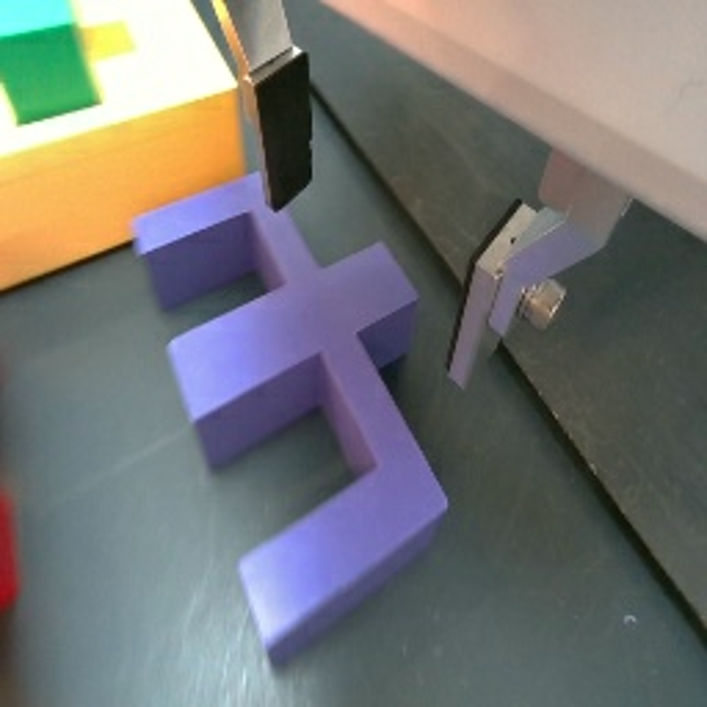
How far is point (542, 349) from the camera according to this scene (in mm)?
194

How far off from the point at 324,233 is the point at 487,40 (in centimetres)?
18.4

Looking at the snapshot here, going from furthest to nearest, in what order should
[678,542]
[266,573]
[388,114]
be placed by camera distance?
[388,114]
[678,542]
[266,573]

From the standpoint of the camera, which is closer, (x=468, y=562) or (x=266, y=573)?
(x=266, y=573)

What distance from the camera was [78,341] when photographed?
0.202 metres

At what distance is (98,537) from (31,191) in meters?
0.122

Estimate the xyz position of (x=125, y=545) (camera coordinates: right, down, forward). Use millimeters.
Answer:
(-83, 54, 160)

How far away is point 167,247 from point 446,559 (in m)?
0.156

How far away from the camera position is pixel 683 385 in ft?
0.533

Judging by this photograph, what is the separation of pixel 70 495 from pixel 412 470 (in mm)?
133

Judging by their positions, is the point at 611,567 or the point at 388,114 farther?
the point at 388,114

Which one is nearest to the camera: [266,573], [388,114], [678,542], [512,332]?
[266,573]

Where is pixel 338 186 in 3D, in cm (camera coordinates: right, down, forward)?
(-0.5, -7.8, 27.0)

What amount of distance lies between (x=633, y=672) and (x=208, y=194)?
23.0 centimetres

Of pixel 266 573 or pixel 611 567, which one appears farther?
pixel 611 567

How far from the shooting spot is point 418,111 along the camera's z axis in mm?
249

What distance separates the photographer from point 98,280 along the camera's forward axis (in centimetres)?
22.1

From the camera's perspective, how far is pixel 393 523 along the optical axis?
140mm

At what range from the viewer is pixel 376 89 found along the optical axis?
0.887 feet

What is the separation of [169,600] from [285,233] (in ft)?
0.407

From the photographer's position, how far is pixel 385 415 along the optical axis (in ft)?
0.521

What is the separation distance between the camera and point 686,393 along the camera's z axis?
161mm

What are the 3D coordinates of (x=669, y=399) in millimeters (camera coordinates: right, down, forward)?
(125, 13, 164)
